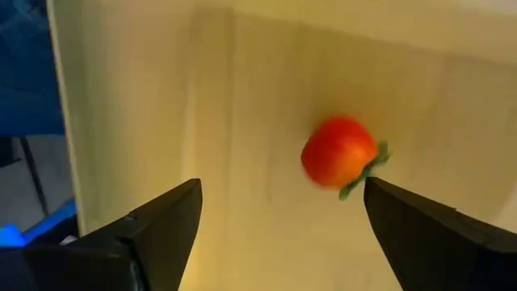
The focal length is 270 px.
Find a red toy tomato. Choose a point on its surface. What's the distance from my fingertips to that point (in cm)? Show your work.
Where the fingertips would meet: pixel (283, 191), depth ≈ 10.9 cm
Red toy tomato: pixel (342, 153), depth ≈ 11.6 cm
Ahead = object depth − fingertip depth = 11.6 − 10.9 = 0.7 cm
Right of the fingertips ≈ 2.6 cm
Down from the fingertips ≈ -1.5 cm
Total distance = √(ahead² + right² + down²) = √(0.7² + 2.6² + (-1.5)²) = 3.1 cm
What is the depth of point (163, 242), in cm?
7.4
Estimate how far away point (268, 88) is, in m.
0.141
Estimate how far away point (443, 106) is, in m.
0.116
